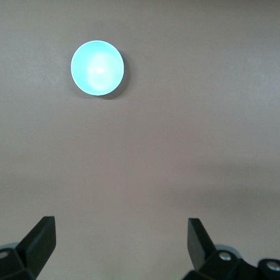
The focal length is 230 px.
1. Estimate how far from the lens the blue bowl at (97, 67) is. (Unit: millimetres) Leave out the unit.
538
2. Can you tell how far point (156, 80) is from the camera? (Unit: millimetres) Leave out the unit.
547
3. Identify the one closer to the camera: point (176, 61) or point (207, 240).
point (207, 240)
4. Let me know the depth of point (146, 100). (Unit: millimetres) Leave out the unit.
555
5. How far apart, point to point, are the blue bowl at (97, 67) and point (156, 80)? (Unit: millimetres) Leave out the unit.
144
6. How much distance separates the camera from point (109, 119)? (Unit: millimetres) Leave out the unit.
563
7. Estimate depth: point (241, 49). (Unit: millimetres) Leave out the unit.
533
